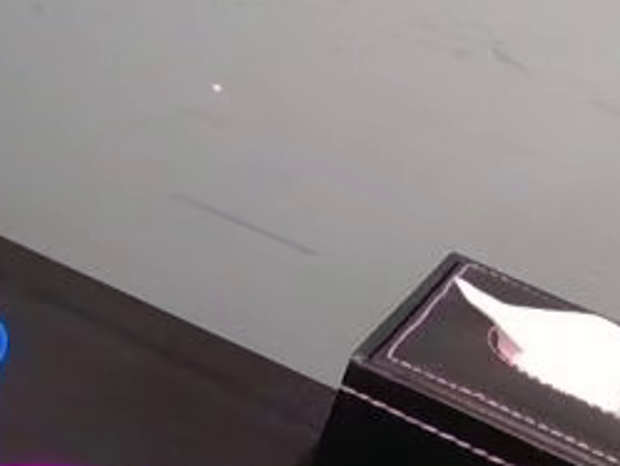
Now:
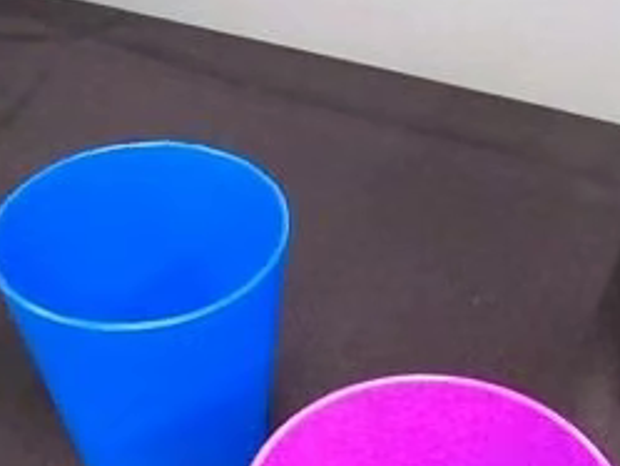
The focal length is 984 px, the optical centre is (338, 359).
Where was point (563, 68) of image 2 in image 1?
[300, 347]
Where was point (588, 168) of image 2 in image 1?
[281, 406]
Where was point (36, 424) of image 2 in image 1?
out of view
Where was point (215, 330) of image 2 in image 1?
out of view
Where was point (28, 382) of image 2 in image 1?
out of view
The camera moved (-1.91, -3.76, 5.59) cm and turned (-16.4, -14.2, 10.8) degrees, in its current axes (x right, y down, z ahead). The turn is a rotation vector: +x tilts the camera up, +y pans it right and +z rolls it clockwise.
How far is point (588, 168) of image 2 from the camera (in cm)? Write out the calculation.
In image 1: (281, 406)
Lens distortion: small
Corrected for the turn = (281, 406) rotated by (16.4, 14.2, -10.8) degrees = (512, 105)
Disparity in x = 512 - 588 = -76 px
Pixels from centre = 512 - 338 = 174 px
Depth = (focal length * move right - pixels from centre * move ahead) / disparity = (984 * (-1.91) - 174 * 5.59) / (-76) = (-1879.44 - 972.66) / (-76) = -2852.1 / (-76) = 37.5 cm
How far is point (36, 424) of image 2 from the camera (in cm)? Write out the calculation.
In image 1: out of view, so can't triangulate
Depth by eye ≈ 27.5 cm
